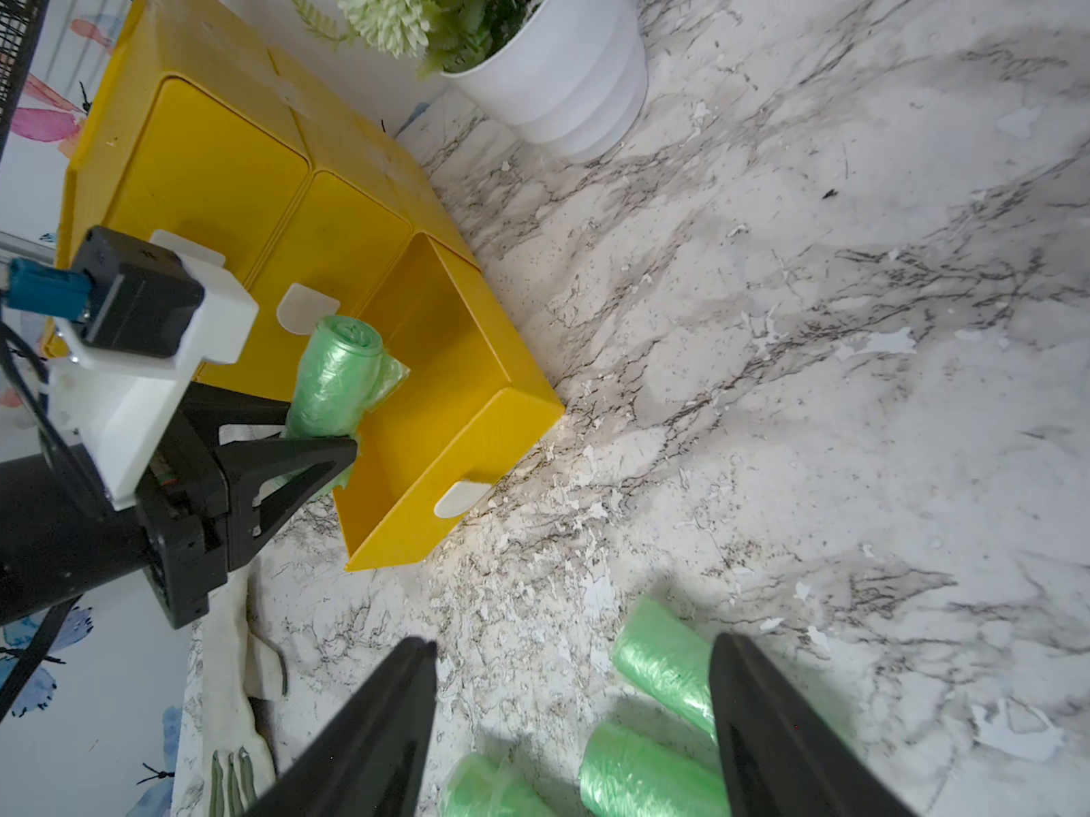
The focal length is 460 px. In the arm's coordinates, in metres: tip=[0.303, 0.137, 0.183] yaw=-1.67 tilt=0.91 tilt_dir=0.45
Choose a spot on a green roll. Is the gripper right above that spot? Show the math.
Green roll: pixel (636, 781)
Where the gripper would land: (755, 595)
Gap right in the image ≈ -0.056 m
Gap up in the image ≈ -0.081 m
Image right, in the arm's axes = (cos(yaw), sin(yaw)) = (cos(-1.67), sin(-1.67)) = (-0.099, -0.995)
Image up, in the arm's axes = (-sin(yaw), cos(yaw)) = (0.995, -0.099)
Move = gap right × image right + gap up × image up = -0.056 × (-0.099, -0.995) + (-0.081) × (0.995, -0.099) = (-0.075, 0.064) m
Target = tip + move = (0.303, 0.137) + (-0.075, 0.064) = (0.228, 0.201) m
Distance to move = √((-0.075)² + 0.064²) = 0.099 m
Lined up (within 0.02 m)? 0.099 ≥ 0.02, so no
